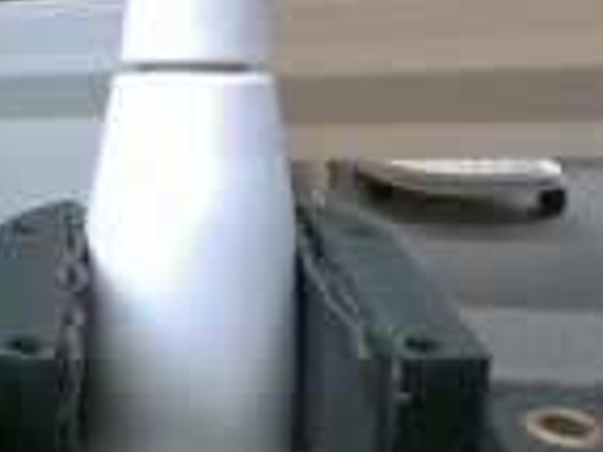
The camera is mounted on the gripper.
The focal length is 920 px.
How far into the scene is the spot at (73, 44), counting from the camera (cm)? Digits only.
135.1
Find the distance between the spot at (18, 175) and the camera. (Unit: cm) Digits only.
146.5
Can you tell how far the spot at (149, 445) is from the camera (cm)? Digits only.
9.2
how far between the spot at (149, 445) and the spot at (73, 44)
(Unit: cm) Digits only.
133.4
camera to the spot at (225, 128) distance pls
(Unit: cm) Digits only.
9.5
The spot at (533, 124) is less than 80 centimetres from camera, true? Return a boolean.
False
